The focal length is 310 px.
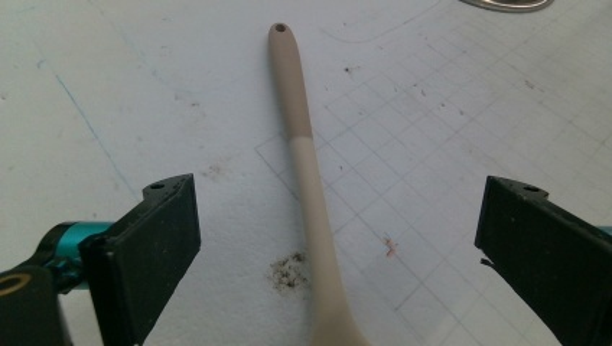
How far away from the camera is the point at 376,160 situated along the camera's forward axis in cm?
19.8

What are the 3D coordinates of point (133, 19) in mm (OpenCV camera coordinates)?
(-140, -124, 252)

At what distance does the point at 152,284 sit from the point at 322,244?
0.336 ft

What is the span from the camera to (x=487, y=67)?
0.254m

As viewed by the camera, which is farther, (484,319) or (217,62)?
(217,62)

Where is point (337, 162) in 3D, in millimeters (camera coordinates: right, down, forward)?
(19, -7, 195)

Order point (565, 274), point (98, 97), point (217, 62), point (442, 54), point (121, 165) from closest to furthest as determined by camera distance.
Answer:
point (565, 274)
point (121, 165)
point (98, 97)
point (217, 62)
point (442, 54)

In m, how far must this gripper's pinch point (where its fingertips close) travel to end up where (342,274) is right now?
0.065

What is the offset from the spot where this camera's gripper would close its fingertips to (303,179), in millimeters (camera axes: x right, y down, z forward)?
(-11, -4, 69)

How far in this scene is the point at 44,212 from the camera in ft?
0.537

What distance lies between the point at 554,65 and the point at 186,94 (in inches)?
11.72

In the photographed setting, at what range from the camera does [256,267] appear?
158mm

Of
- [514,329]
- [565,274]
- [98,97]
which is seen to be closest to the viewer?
[565,274]

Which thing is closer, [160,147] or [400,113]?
[160,147]

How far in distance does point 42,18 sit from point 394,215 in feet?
0.992

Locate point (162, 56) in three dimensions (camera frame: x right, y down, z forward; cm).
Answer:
(-10.7, -8.6, 23.1)

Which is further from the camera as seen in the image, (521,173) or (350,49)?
(350,49)

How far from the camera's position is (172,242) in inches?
3.17

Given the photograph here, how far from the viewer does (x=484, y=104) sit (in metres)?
0.231

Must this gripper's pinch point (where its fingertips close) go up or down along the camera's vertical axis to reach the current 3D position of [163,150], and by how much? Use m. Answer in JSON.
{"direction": "up", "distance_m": 0.021}

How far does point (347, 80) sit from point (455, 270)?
147mm

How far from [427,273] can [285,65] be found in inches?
6.40

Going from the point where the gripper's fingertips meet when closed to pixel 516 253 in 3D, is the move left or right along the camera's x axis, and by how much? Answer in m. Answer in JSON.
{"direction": "right", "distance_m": 0.041}

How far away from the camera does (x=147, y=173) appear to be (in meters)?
0.180

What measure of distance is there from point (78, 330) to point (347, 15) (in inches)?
11.28

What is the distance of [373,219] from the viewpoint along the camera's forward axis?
0.579 feet

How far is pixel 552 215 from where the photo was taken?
65mm
